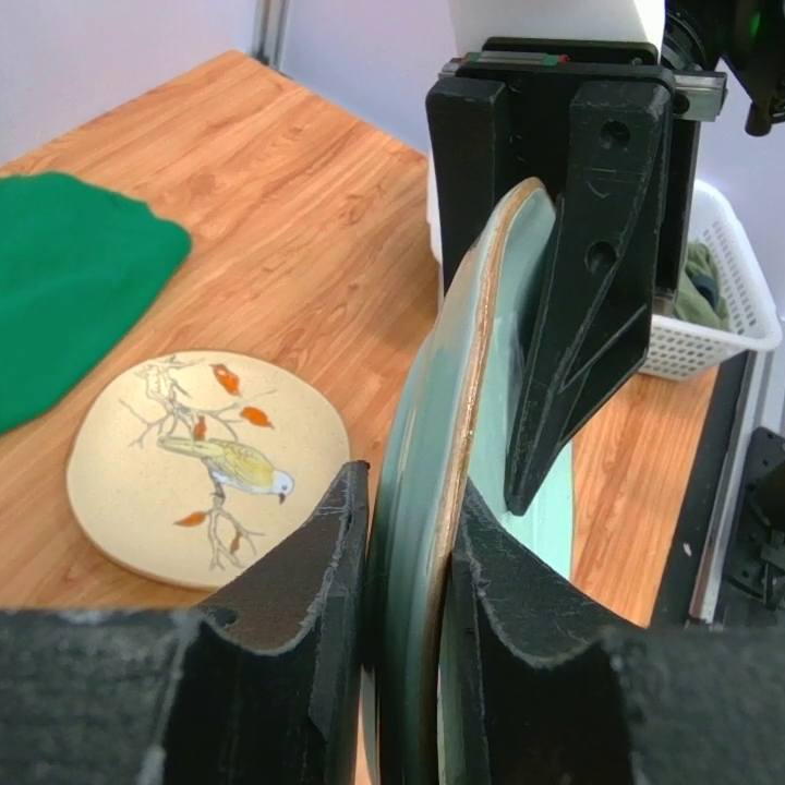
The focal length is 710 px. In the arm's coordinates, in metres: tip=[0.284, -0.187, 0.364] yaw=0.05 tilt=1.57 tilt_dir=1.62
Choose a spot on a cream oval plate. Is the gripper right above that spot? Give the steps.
Cream oval plate: at (207, 467)
Spot straight below the gripper: (406, 489)
Gap right in the image ~ -0.072 m
Gap up in the image ~ 0.215 m
Image right, in the arm's axes = (cos(yaw), sin(yaw)) = (cos(0.05), sin(0.05)) = (0.999, 0.050)
Image up, in the arm's axes = (-sin(yaw), cos(yaw)) = (-0.050, 0.999)
Move = gap right * image right + gap up * image up = -0.072 * (0.999, 0.050) + 0.215 * (-0.050, 0.999) = (-0.083, 0.211) m
Target = tip + move = (0.284, -0.187) + (-0.083, 0.211) = (0.201, 0.024) m
Distance to move = sqrt((-0.083)**2 + 0.211**2) = 0.227 m
Lined up (within 0.02 m)? 0.227 >= 0.02, so no
